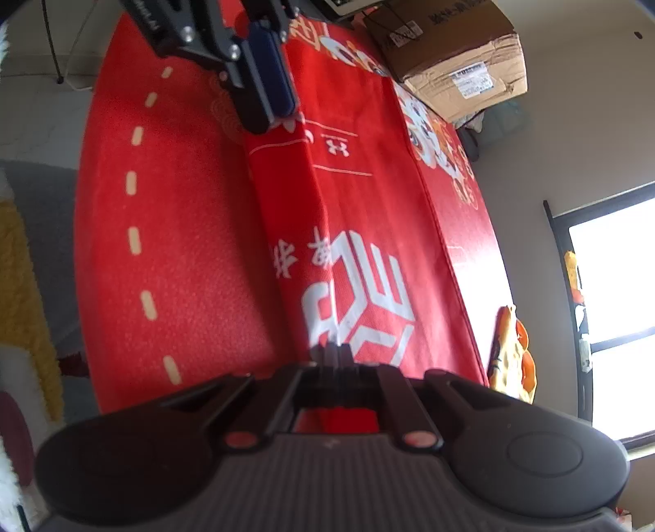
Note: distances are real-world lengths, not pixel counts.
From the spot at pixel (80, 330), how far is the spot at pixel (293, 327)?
10.2 centimetres
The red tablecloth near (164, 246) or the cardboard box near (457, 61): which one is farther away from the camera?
the cardboard box
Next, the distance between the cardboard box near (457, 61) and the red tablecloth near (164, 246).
54.5 centimetres
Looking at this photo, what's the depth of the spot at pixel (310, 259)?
15.0 centimetres
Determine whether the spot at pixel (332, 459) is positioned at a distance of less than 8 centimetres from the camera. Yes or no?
yes
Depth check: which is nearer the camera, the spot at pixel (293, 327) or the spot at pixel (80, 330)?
the spot at pixel (80, 330)
